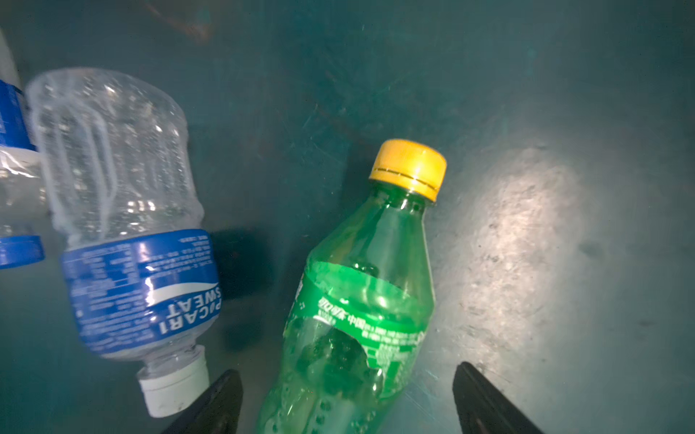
Under 6.8 inches from the camera, the point at (506,161)? Answer yes or no.
Yes.
When you look at this picture and think about how far things are from the camera, which would you say is nearer, the point at (485,170) or the point at (78,37)? Tell me briefly.
Looks like the point at (485,170).
depth of the point at (133,86)
Report lengths in inches. No need to be exact. Tell me briefly.
It's about 4 inches away.
What is the distance between the camera and the point at (322,332)? Report lengths in inches. No need to be exact. Tell me briefly.
Roughly 4 inches from the viewpoint.
What distance is the point at (594,349) from the camera at? Report lengths in inches. No need to be exact. Tell me briefly.
Roughly 5 inches.
